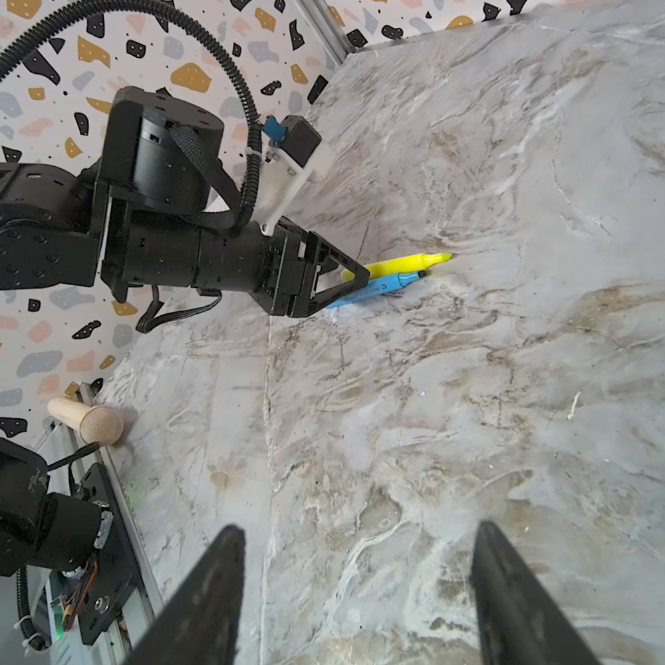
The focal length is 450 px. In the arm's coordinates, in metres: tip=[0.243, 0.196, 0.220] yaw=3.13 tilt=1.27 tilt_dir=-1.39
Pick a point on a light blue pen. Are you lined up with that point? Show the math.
Light blue pen: pixel (388, 284)
Going straight down, the gripper lands at: (584, 660)
Offset right in the picture: about -0.087 m
Offset up in the picture: about 0.268 m
Picture right, in the arm's axes = (cos(yaw), sin(yaw)) = (cos(3.13), sin(3.13)) = (-1.000, 0.012)
Picture up, in the arm's axes = (-sin(yaw), cos(yaw)) = (-0.012, -1.000)
Move = offset right * picture right + offset up * picture up = -0.087 * (-1.000, 0.012) + 0.268 * (-0.012, -1.000) = (0.084, -0.269) m
New position = tip + move = (0.243, 0.196) + (0.084, -0.269) = (0.327, -0.073) m
Distance to move = sqrt(0.084^2 + (-0.269)^2) = 0.282 m
Lined up (within 0.02 m)? 0.282 >= 0.02, so no
